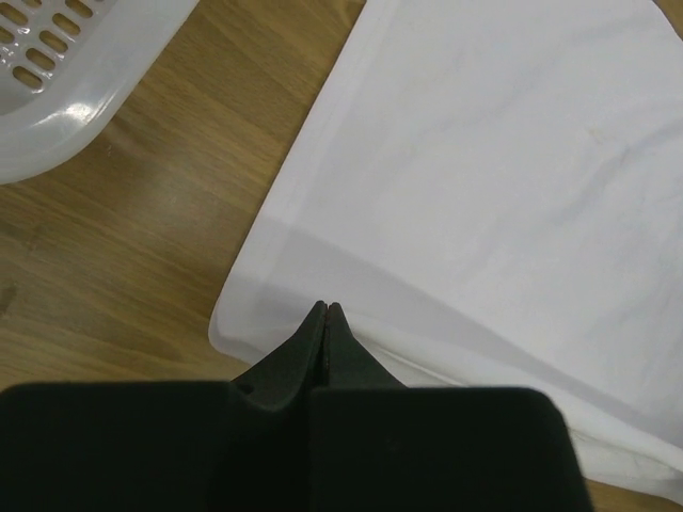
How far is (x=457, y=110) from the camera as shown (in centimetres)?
26.9

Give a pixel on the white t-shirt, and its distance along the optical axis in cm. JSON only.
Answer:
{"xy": [480, 160], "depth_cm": 27.8}

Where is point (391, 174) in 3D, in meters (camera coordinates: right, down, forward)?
(0.028, -0.052, 0.251)

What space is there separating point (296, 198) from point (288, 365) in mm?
150

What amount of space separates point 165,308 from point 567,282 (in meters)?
0.281

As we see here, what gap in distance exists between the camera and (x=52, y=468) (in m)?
0.030

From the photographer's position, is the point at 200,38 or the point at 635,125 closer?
the point at 200,38

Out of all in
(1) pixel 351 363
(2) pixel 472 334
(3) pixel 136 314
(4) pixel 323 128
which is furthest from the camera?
(2) pixel 472 334

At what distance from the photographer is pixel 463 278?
276 millimetres

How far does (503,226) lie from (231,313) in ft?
0.624

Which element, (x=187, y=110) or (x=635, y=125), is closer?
(x=187, y=110)

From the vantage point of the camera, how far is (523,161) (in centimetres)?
29.3

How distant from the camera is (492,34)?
10.92 inches

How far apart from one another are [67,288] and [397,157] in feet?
0.611

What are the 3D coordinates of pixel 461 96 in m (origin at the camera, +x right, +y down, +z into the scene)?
(0.076, -0.107, 0.269)

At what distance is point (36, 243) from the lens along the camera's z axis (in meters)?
0.182

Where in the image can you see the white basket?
(64,85)

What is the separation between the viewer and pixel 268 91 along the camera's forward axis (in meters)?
0.219

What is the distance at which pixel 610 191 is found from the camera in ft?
1.092
